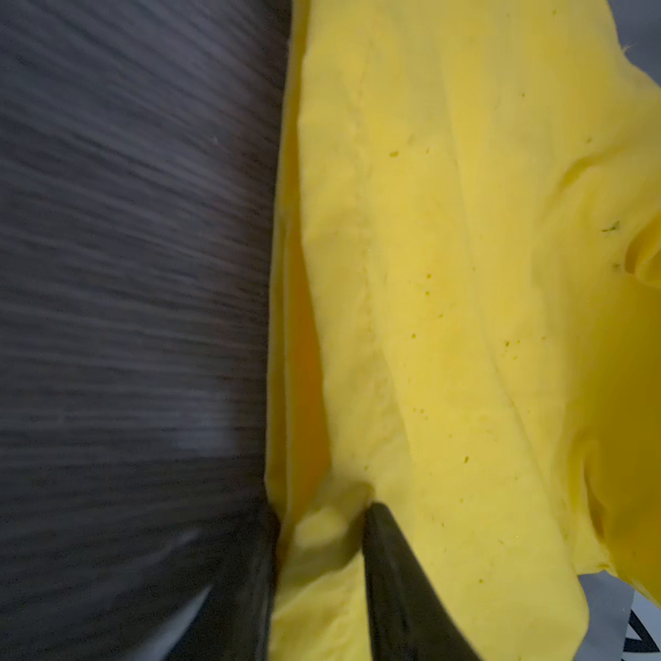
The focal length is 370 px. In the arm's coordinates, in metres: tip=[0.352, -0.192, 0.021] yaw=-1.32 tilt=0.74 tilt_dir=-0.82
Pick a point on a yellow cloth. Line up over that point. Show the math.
Yellow cloth: at (551, 278)
Where the gripper would land: (312, 530)
Error right in the picture ≈ 0.137 m
Error up in the picture ≈ 0.056 m
Picture right, in the arm's axes = (cos(yaw), sin(yaw)) = (cos(-1.32), sin(-1.32)) = (0.248, -0.969)
Picture up, in the arm's axes = (-sin(yaw), cos(yaw)) = (0.969, 0.248)
Move = error right × picture right + error up × picture up = 0.137 × (0.248, -0.969) + 0.056 × (0.969, 0.248) = (0.088, -0.119) m
New position = tip + move = (0.352, -0.192) + (0.088, -0.119) = (0.440, -0.311) m
Distance to move = √(0.088² + (-0.119)²) = 0.148 m
Lined up before the move (within 0.02 m)? 0.148 ≥ 0.02, so no
